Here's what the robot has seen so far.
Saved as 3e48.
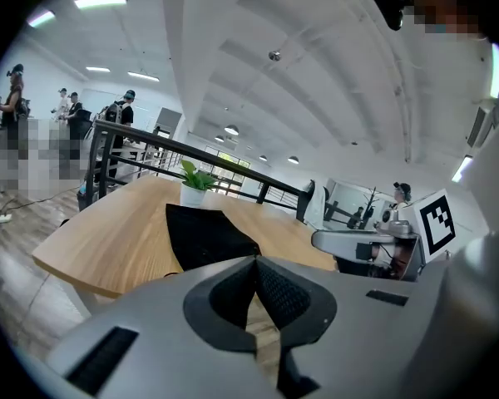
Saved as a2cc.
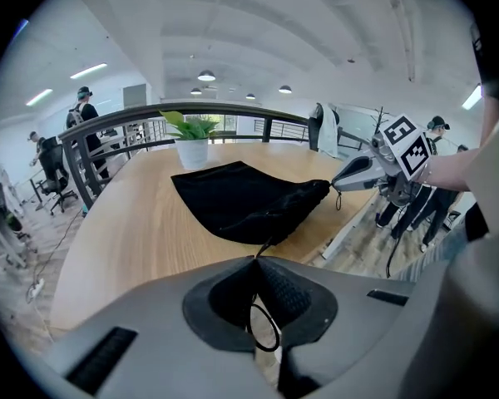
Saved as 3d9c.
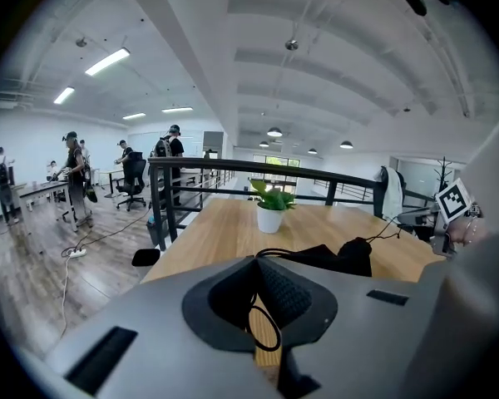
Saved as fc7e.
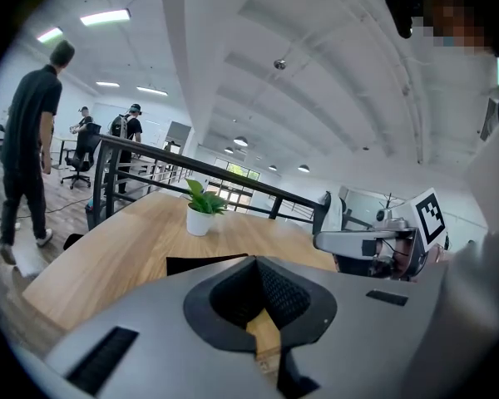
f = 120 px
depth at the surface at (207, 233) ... 18.5 inches
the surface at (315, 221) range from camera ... 40.3 inches
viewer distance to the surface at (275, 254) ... 19.1 inches
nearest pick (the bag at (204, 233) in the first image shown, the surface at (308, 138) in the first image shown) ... the bag at (204, 233) in the first image shown
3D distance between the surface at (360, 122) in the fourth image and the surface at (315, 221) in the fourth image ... 155.8 inches
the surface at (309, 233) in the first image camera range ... 30.6 inches
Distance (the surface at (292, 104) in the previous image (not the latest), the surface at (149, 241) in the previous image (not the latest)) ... 213.4 inches
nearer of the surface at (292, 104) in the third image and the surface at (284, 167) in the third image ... the surface at (284, 167) in the third image
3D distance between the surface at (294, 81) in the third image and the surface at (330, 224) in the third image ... 167.0 inches
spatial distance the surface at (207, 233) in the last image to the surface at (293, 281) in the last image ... 17.9 inches
